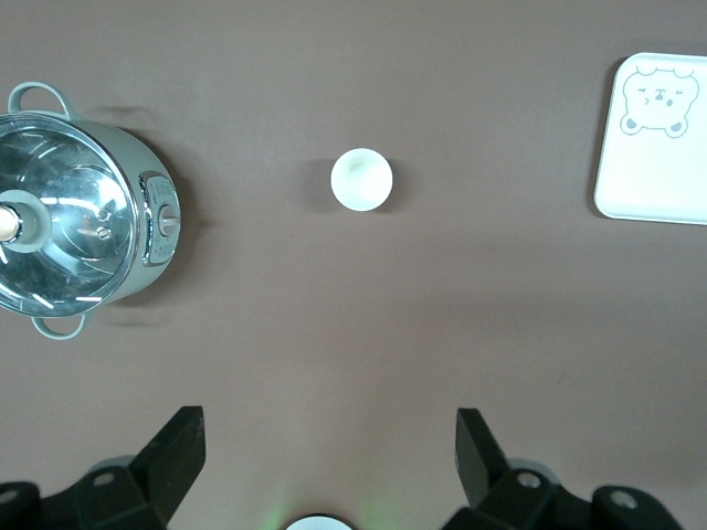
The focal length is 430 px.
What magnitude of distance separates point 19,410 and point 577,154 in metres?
0.956

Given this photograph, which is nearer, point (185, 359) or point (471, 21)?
point (471, 21)

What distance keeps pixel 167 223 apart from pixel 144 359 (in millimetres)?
259

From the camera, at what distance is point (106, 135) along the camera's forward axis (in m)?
0.514

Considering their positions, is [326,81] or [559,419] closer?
[326,81]

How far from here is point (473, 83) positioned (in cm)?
58.7

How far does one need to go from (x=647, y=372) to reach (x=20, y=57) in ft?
3.382

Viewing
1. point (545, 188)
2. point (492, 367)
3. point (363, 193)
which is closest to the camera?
point (363, 193)

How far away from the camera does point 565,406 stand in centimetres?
67.2

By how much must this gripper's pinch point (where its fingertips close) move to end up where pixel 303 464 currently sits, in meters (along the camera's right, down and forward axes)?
(-0.078, 0.258, 0.538)

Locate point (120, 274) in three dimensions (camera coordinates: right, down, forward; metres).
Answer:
(-0.284, 0.005, 0.513)

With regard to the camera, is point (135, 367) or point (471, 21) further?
point (135, 367)

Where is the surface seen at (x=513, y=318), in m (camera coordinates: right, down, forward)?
(0.237, 0.074, 0.648)

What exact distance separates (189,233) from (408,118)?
360mm

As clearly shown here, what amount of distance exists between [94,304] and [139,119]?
0.272 m

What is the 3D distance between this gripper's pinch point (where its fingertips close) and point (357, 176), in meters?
0.445

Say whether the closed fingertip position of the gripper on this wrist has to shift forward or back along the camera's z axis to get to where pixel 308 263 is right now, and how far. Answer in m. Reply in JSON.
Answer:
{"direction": "forward", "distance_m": 0.476}

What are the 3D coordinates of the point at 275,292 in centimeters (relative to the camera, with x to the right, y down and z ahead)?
(-12.3, 3.4, 65.0)

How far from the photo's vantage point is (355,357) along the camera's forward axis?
665mm

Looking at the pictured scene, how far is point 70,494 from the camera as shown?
107 millimetres

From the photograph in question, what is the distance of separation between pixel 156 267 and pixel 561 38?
24.73 inches

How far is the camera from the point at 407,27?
576 mm

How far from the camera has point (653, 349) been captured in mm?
651

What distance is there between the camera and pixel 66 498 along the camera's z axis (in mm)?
105

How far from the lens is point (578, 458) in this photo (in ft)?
2.257

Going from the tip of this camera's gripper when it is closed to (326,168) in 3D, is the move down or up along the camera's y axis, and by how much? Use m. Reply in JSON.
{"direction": "up", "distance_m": 0.208}

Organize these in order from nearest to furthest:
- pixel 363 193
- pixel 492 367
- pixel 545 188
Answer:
pixel 363 193 → pixel 545 188 → pixel 492 367
